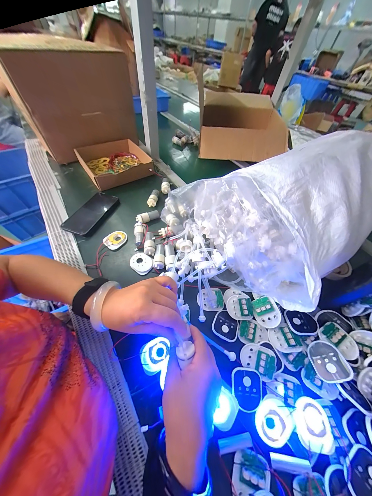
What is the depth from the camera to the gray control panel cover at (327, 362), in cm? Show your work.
Edges: (313, 341), (343, 382)
Actual size parallel to the image plane ≈ 8.8 cm
Size in pixels = √((343 − 313)² + (382 − 341)²) = 51 px
Focal length ≈ 160 px
Distance from the camera = focal length × actual size / size in pixels = 160 × 8.8 / 51 = 27.6 cm
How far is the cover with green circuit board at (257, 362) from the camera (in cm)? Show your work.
Edges: (262, 346), (262, 380)
Actual size parallel to the image plane ≈ 6.1 cm
Size in pixels = 380 − 346 = 34 px
Distance from the camera = focal length × actual size / size in pixels = 160 × 6.1 / 34 = 28.7 cm
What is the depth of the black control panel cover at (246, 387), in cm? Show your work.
Edges: (246, 367), (246, 413)
Actual size parallel to the image plane ≈ 7.5 cm
Size in pixels = 413 − 367 = 46 px
Distance from the camera = focal length × actual size / size in pixels = 160 × 7.5 / 46 = 26.1 cm
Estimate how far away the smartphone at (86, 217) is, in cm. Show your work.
Edges: (71, 233), (112, 195)
Actual size parallel to the image plane ≈ 16.2 cm
Size in pixels = √((112 − 71)² + (233 − 195)²) = 56 px
Distance from the camera = focal length × actual size / size in pixels = 160 × 16.2 / 56 = 46.3 cm
